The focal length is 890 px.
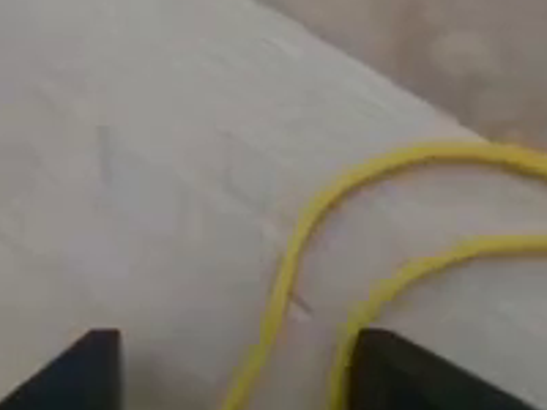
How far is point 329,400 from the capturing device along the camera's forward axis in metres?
0.101

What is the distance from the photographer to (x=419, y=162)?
0.346 feet

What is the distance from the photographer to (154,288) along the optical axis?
0.103 metres

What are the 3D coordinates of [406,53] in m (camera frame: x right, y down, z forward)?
(0.015, -0.018, 0.108)

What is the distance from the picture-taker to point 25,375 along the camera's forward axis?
0.330ft

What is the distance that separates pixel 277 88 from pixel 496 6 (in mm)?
28

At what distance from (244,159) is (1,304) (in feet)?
0.110

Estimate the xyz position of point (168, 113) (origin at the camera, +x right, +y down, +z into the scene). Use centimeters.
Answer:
(-1.3, -1.1, 10.6)

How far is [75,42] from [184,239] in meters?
0.028

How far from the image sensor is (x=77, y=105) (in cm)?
10.6

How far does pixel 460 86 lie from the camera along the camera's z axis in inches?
4.22

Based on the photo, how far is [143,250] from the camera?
10.3cm

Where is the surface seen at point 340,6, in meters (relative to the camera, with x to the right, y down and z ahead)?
(0.008, -0.024, 0.109)

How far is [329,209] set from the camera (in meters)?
0.105

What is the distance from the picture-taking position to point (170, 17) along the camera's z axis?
4.27 inches

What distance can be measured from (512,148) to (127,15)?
48mm

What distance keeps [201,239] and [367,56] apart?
0.097ft

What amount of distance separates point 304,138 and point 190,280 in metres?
0.022
